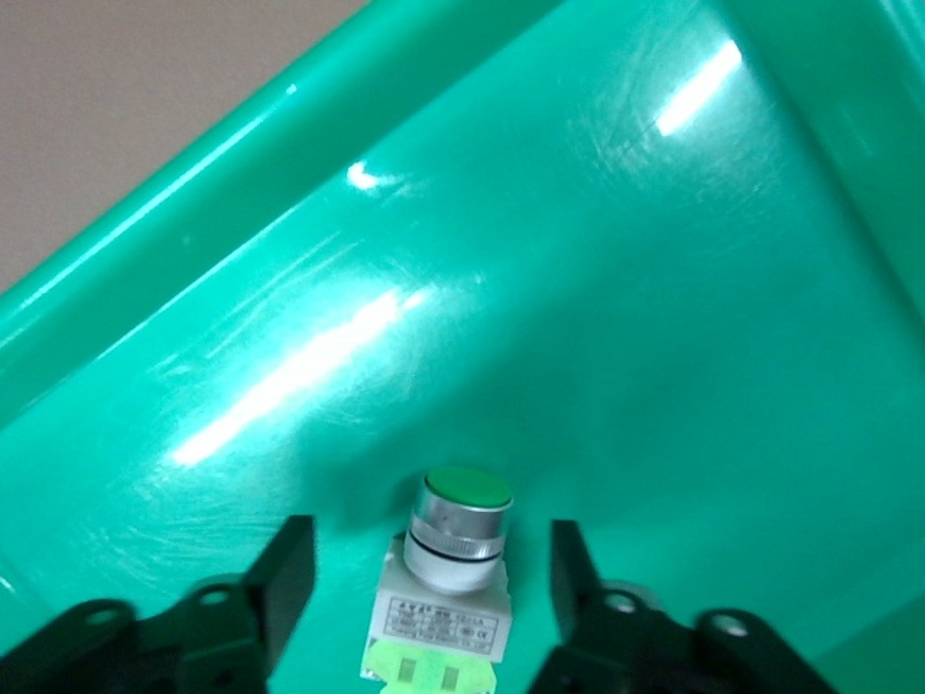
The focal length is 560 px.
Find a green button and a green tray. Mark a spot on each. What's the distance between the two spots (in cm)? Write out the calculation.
Green button: at (460, 485), depth ≈ 15.3 cm
Green tray: at (586, 249), depth ≈ 16.2 cm
Offset in the image plane ≈ 7.5 cm
Depth offset = 16.2 - 15.3 = 0.9 cm
Distance = √(offset in the image plane² + depth offset²) = √(7.5² + 0.9²) = 7.6 cm
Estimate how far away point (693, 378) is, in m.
0.166
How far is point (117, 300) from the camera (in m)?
0.153
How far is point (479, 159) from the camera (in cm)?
15.8
